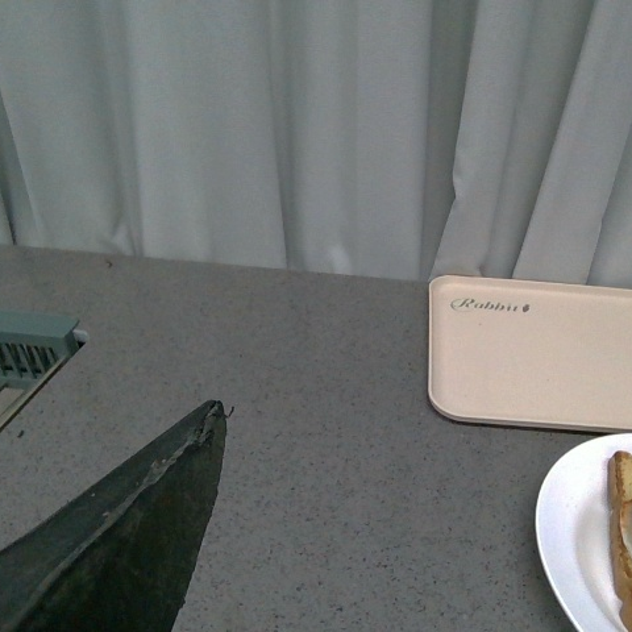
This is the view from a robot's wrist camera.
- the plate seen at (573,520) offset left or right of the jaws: Right by 0.126 m.
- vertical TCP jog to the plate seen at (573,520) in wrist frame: Down by 0.248 m.
